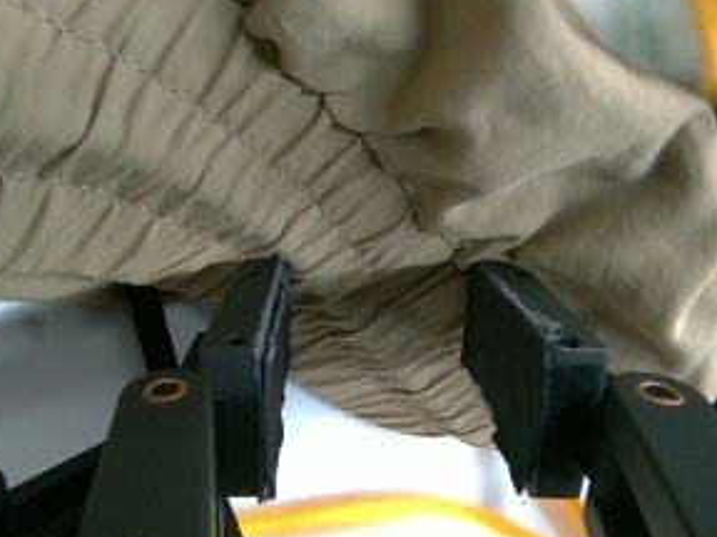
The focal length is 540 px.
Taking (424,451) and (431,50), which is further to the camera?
(424,451)

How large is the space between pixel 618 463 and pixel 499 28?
59 mm

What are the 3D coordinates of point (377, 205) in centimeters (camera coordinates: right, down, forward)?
(0.3, -1.1, 9.6)

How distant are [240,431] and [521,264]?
0.205ft

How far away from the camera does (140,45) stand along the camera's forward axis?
7.4 centimetres

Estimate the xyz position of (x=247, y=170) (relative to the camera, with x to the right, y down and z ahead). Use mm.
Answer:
(-18, -16, 88)

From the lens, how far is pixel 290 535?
119 millimetres

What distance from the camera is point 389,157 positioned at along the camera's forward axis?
91mm

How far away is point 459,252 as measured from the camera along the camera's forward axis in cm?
10.3

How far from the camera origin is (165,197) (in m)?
0.086

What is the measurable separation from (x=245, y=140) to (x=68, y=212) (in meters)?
0.029

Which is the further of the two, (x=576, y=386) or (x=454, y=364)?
(x=454, y=364)

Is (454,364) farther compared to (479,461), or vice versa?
(479,461)

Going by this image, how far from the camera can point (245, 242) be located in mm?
95

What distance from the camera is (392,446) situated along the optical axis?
15.0 centimetres

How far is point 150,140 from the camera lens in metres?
0.078

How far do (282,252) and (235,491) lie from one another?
0.041 m

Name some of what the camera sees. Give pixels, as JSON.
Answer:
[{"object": "gathered elastic band", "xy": [352, 237]}]
